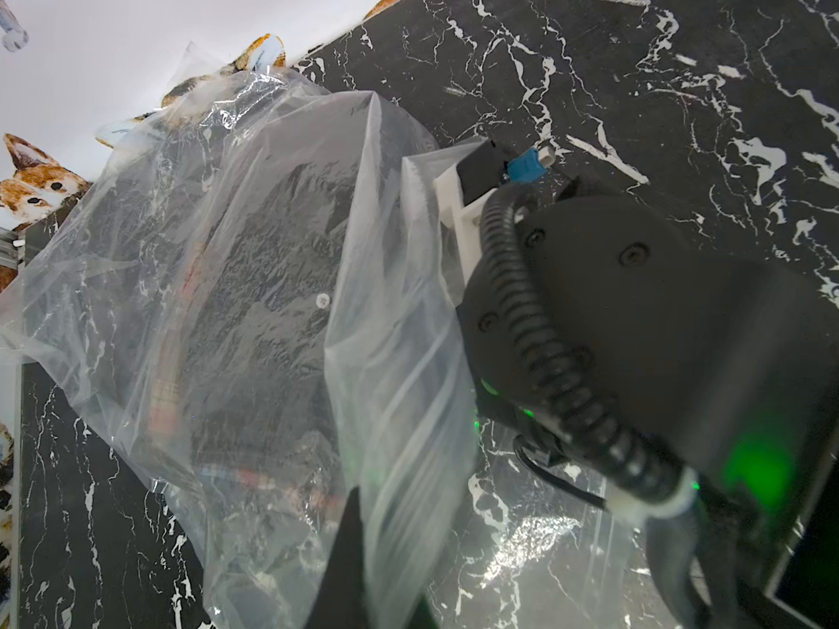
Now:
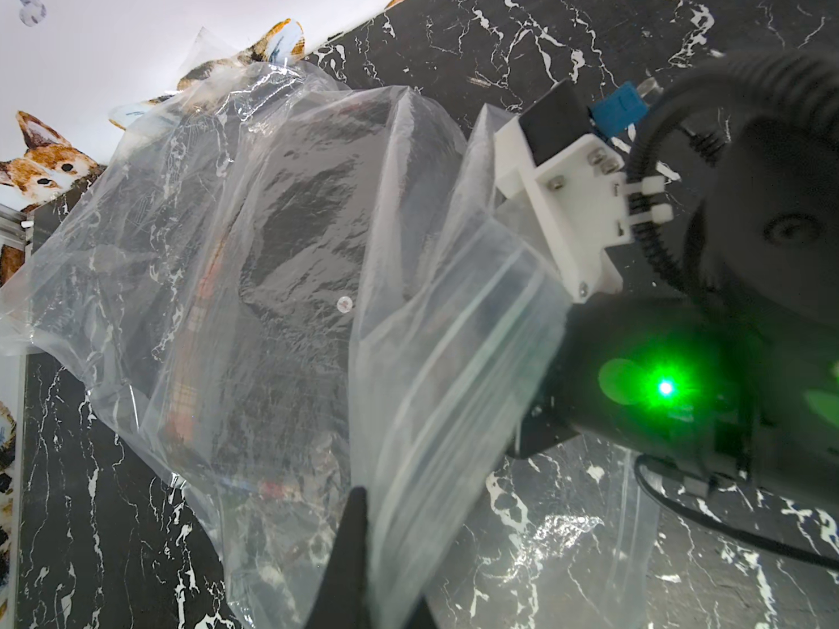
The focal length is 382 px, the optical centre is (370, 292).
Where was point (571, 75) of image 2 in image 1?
[543, 84]
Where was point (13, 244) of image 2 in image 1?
[6, 263]
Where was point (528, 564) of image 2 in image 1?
[509, 563]
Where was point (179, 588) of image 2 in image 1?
[175, 597]
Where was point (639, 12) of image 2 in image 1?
[607, 19]
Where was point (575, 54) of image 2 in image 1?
[546, 62]
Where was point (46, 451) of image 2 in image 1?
[43, 468]
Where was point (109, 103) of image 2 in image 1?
[95, 122]
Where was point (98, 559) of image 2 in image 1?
[96, 571]
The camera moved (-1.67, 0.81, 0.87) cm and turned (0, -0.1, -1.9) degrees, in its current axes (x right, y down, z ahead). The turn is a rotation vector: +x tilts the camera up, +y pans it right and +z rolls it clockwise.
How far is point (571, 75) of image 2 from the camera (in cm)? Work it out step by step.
Match in image 1: (543, 84)
Lens distortion: small, but non-square pixels can throw off triangulation
Estimated depth ≈ 37.3 cm
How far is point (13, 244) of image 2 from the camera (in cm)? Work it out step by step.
Match in image 1: (6, 263)
Lens distortion: small
With the camera's turn undone = (6, 263) rotated by (0, 0.1, 1.9) degrees = (8, 251)
Disparity in y = 251 − 244 = 7 px, too small to triangulate
Estimated depth ≈ 61.4 cm
